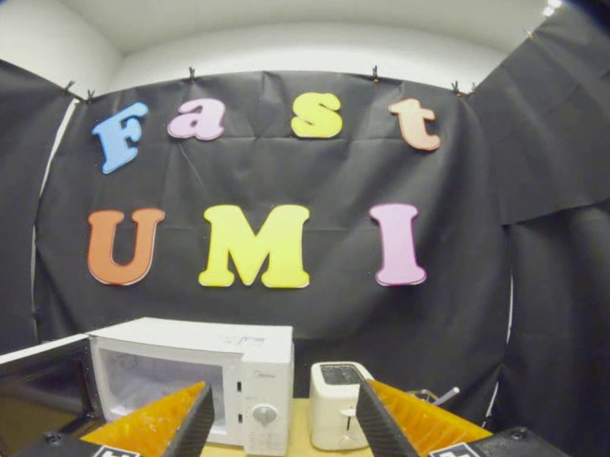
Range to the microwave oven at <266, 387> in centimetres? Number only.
40
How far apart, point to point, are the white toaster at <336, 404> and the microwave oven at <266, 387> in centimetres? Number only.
14
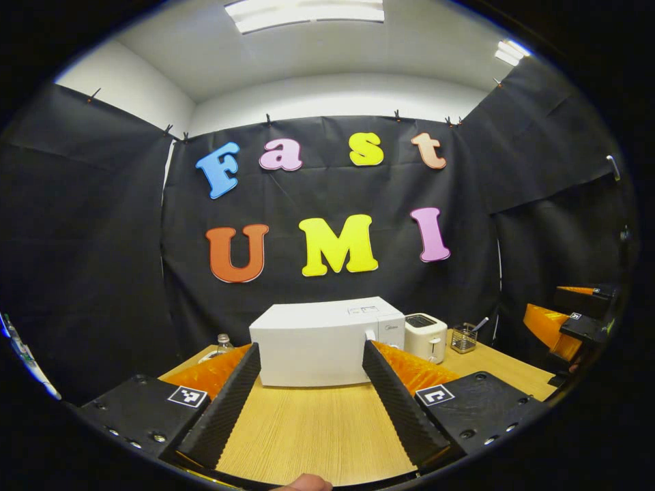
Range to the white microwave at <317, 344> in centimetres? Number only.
47
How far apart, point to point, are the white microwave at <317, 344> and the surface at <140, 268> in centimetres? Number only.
83
